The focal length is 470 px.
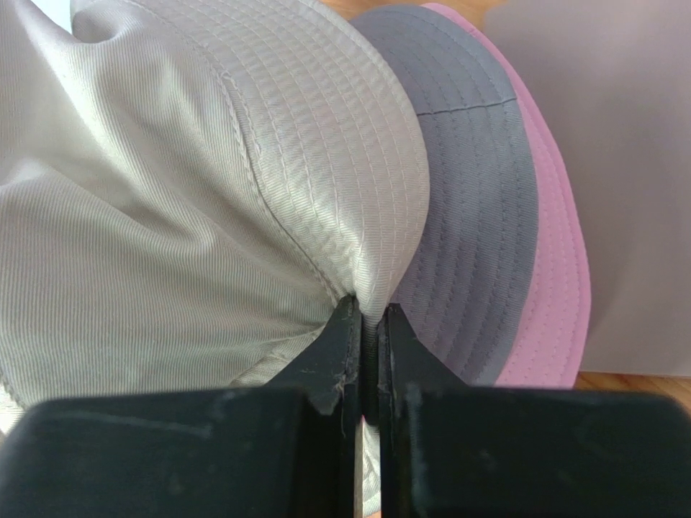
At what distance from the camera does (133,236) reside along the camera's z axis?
5.05 inches

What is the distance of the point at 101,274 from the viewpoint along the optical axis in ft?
0.412

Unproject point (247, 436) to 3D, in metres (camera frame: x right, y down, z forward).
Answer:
(-0.007, 0.012, 0.033)

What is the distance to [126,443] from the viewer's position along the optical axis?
1.31 inches

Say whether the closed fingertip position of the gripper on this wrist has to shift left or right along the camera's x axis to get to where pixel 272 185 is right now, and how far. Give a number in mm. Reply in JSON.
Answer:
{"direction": "left", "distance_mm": 29}

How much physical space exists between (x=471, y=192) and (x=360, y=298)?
0.060m

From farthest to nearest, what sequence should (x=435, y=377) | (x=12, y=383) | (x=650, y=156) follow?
(x=650, y=156), (x=12, y=383), (x=435, y=377)

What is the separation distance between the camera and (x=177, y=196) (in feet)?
0.430

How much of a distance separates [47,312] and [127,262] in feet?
0.071

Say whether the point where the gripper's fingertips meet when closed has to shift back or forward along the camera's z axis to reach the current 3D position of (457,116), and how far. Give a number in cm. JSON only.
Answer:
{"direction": "forward", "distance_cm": 2.0}

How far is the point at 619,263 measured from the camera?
0.782 feet

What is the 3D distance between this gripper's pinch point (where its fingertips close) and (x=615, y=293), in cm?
16.2

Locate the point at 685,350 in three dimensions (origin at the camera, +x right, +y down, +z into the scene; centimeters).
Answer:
(16.7, 4.5, 21.5)

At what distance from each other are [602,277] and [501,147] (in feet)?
0.426

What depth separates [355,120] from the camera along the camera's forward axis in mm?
132

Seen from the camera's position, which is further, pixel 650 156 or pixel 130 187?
pixel 650 156

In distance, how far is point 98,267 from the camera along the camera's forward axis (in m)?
0.125

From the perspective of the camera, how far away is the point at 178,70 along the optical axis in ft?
0.420

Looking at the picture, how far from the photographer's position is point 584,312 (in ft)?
0.513

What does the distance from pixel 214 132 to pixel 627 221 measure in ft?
0.711

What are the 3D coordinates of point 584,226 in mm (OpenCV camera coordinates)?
(135, -19, 253)

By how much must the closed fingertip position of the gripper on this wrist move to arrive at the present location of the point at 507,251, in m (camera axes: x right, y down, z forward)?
(0.044, -0.019, 0.003)

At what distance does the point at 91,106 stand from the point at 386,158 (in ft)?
0.268

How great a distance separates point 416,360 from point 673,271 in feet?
0.651

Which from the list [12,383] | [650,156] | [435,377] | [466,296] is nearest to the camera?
[435,377]

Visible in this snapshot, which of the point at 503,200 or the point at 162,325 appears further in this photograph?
the point at 503,200

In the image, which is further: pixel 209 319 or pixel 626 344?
pixel 626 344
